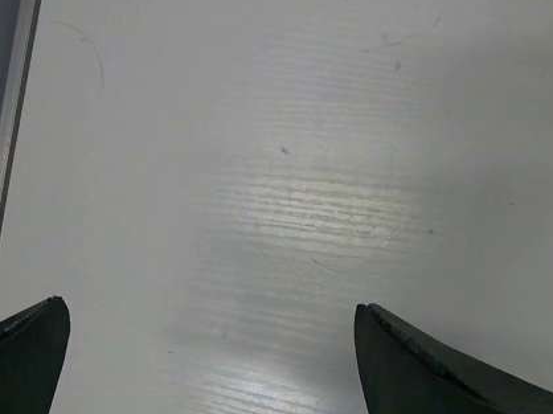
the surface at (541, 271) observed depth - 23.0 cm.
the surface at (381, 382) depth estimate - 12.5 cm.
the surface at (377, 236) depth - 24.3 cm.
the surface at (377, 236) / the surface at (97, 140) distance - 15.5 cm.
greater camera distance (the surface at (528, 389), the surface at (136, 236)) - The surface at (136, 236).
